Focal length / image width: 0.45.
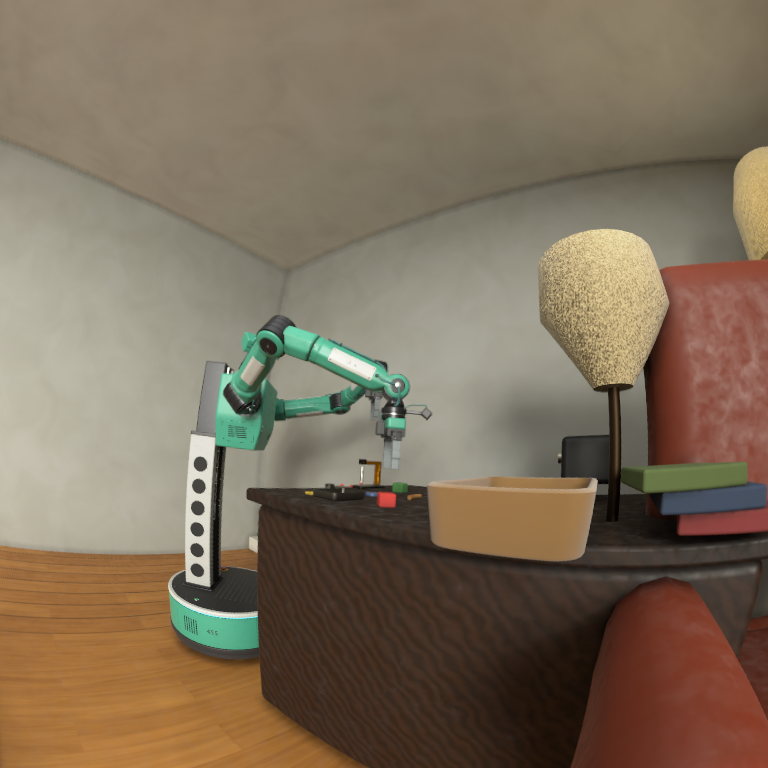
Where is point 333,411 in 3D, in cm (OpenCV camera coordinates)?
(-25.6, 13.9, 172.3)

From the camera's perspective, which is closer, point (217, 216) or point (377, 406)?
point (377, 406)

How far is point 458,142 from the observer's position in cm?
163.1

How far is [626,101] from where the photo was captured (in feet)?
3.39

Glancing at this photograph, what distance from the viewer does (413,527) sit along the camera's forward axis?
628 mm

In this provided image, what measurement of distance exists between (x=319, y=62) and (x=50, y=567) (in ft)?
10.28

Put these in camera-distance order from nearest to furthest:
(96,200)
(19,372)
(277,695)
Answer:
(277,695) → (19,372) → (96,200)

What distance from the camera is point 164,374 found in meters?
2.23

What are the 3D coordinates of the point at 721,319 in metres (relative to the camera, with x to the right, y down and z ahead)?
(0.755, -0.144, 0.494)

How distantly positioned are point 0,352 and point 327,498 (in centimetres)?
233.8

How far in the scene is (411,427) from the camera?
2071 millimetres

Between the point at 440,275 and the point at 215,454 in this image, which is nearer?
the point at 215,454

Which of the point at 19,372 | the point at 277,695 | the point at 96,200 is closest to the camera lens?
the point at 277,695

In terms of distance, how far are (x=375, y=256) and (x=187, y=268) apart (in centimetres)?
155.7

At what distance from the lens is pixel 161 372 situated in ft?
7.25

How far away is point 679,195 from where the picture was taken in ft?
4.15

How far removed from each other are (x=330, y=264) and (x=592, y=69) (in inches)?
98.44

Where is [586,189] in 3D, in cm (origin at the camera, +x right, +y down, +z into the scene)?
(126.3, -121.4, 164.5)

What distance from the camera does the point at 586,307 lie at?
610 mm

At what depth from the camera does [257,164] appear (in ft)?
6.05

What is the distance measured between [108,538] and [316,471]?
168.8cm

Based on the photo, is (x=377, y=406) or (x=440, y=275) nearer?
(x=377, y=406)

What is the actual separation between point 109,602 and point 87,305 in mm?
1894
